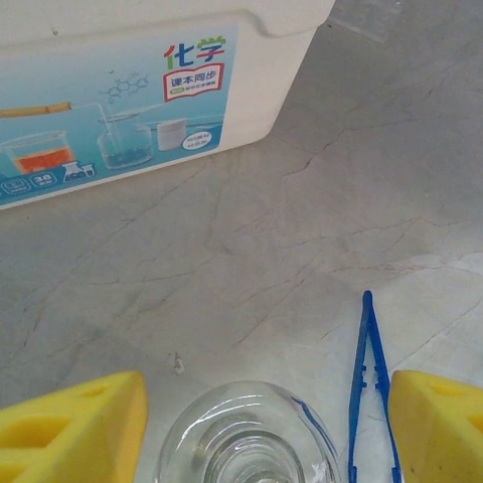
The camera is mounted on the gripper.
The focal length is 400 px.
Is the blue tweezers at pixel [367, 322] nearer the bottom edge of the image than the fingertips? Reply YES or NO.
NO.
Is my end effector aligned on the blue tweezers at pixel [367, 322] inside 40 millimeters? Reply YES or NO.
NO
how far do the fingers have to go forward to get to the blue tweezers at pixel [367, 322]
12.8 centimeters or so.
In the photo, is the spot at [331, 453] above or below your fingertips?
In the photo, the spot at [331, 453] is below the fingertips.
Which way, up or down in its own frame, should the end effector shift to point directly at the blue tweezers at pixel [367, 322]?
Move the gripper down.
